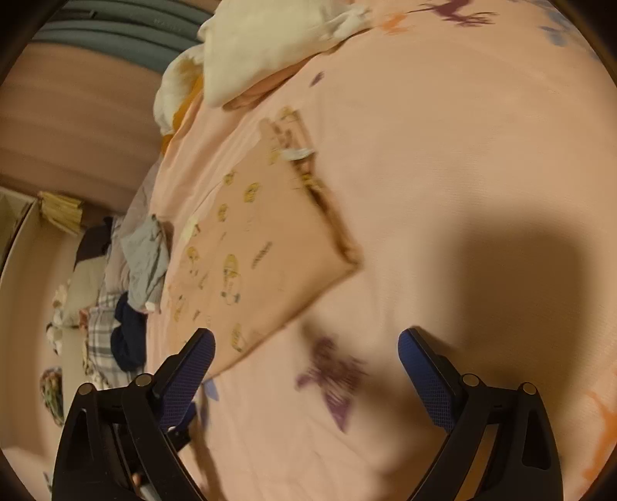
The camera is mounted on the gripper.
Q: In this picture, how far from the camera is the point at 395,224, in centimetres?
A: 12.3 centimeters.
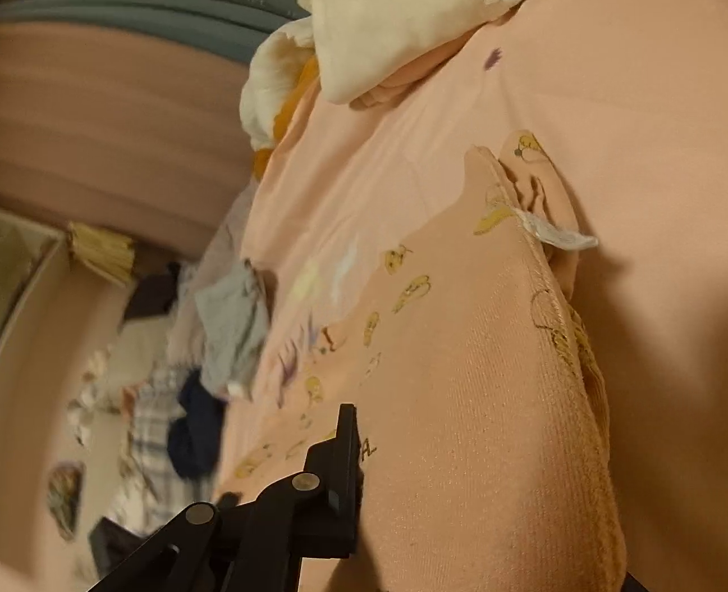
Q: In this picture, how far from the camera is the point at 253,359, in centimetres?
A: 60.4 centimeters.
